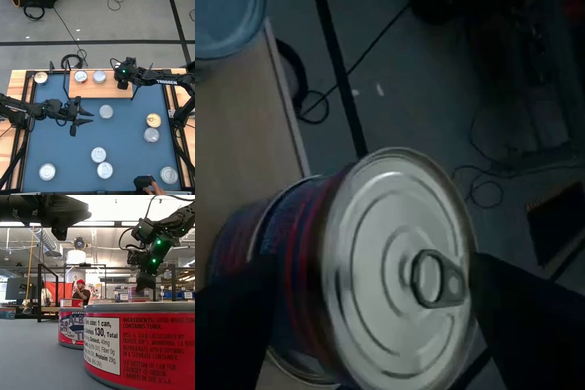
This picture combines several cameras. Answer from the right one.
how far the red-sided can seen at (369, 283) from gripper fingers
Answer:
0.4 cm.
